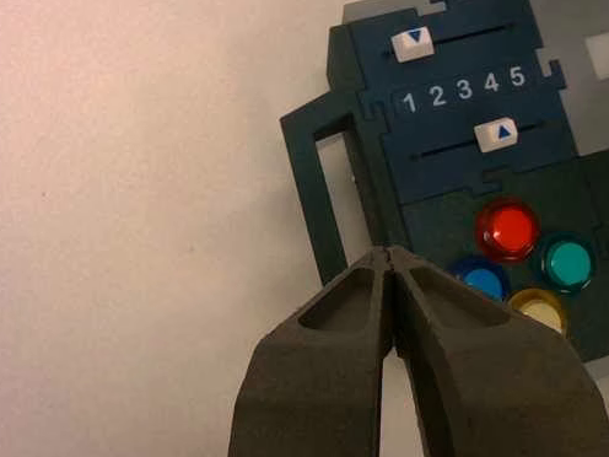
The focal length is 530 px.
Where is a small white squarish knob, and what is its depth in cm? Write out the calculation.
Position in the image: (496, 134)
Edges: (477, 140), (517, 128)
Apparent size = √((517 - 477)² + (140 - 128)²) = 42 px
True size ≈ 2.0 cm
Depth = focal length × true size / apparent size = 530 × 2.0 / 42 = 25.2 cm
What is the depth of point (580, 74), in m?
0.29
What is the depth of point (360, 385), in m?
0.07
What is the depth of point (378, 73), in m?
0.28
